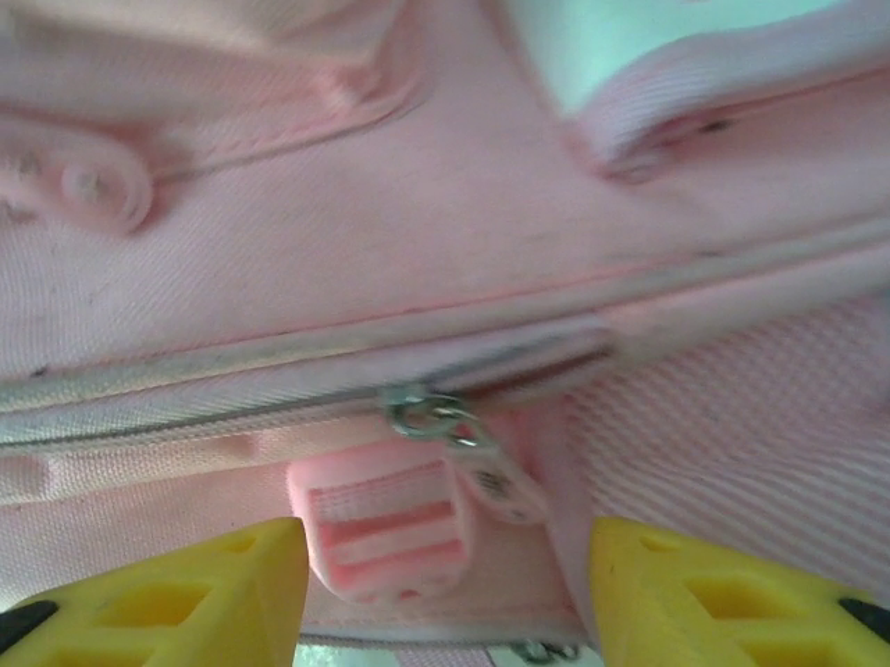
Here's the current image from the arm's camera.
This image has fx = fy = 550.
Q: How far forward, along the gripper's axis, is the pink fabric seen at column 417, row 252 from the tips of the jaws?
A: 3.8 centimetres.
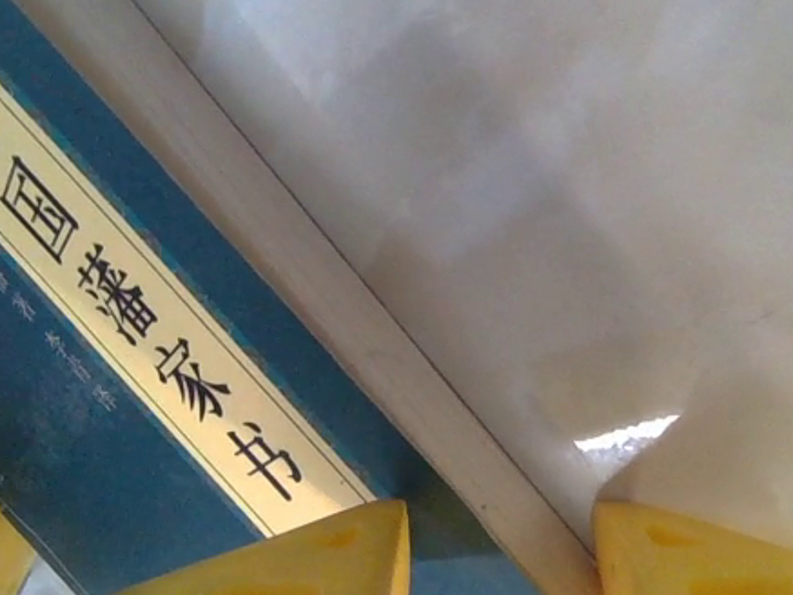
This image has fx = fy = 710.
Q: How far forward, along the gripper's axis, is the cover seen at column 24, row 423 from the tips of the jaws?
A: 3.4 centimetres.
